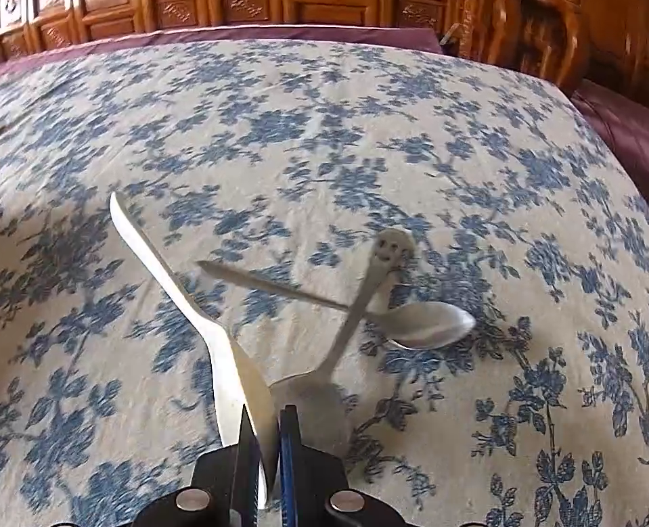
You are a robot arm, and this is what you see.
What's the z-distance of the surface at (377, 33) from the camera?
About 0.957 meters from the camera.
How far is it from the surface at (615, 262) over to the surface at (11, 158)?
approx 0.528 meters
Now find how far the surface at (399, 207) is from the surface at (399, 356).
Just about 0.110 meters.
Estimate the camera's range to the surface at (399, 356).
Roughly 0.186 meters from the viewpoint.
